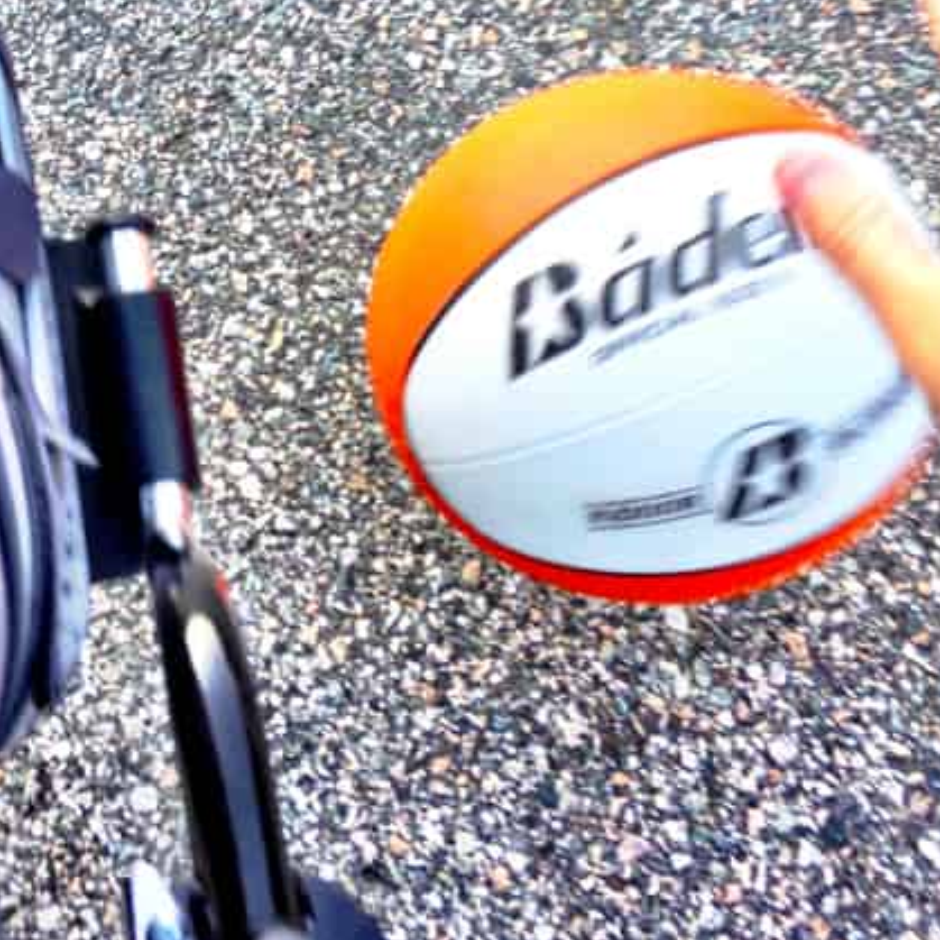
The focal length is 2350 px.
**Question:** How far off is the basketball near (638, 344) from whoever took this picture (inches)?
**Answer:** Looks like 38 in.

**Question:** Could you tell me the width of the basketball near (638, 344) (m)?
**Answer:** Around 0.23 m, I'd say.

